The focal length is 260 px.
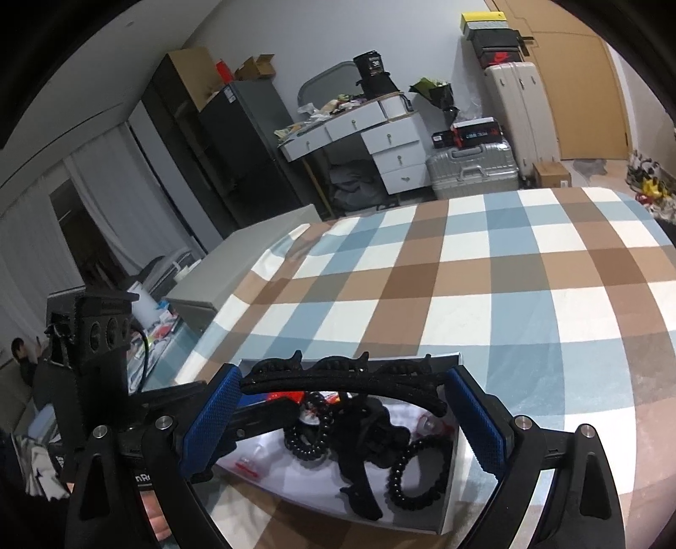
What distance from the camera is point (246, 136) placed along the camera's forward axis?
64.30 inches

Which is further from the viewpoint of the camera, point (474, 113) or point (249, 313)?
point (474, 113)

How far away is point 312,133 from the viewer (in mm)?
1507

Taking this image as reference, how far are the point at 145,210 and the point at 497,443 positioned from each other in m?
3.630

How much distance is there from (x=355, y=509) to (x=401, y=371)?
10.5 cm

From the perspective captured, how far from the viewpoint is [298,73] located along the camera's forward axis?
5.105ft

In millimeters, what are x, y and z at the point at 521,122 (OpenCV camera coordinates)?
(939, -905, 914)

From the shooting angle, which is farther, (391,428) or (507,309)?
(507,309)

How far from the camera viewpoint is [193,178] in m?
2.235

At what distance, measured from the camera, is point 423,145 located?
132.7 centimetres

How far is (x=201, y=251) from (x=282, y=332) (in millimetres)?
3174

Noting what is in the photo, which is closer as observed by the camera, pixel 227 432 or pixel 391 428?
pixel 227 432

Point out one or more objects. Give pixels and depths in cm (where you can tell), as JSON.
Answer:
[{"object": "box", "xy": [447, 503]}, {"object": "grey cabinet", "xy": [237, 270], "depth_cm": 48.4}, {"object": "black headband", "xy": [338, 387], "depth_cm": 10.7}]

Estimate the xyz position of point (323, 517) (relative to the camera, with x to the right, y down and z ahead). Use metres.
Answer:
(-0.015, 0.160, 0.135)

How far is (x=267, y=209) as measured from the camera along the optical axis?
212.6cm

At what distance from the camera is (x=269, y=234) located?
22.89 inches

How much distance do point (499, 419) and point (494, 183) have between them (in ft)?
4.399

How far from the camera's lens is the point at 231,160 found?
6.081 feet
